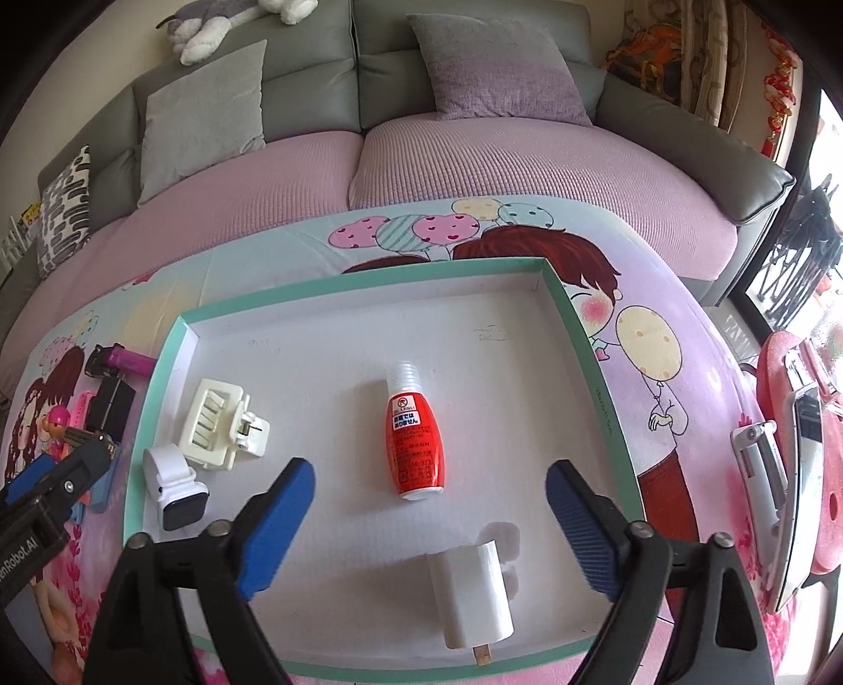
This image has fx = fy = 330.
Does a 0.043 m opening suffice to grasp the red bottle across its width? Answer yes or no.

yes

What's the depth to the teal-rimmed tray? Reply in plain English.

The range from the camera to the teal-rimmed tray is 0.172 m.

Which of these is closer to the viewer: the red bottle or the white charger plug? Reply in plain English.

Weighing the red bottle against the white charger plug for camera distance, the nearer is the white charger plug.

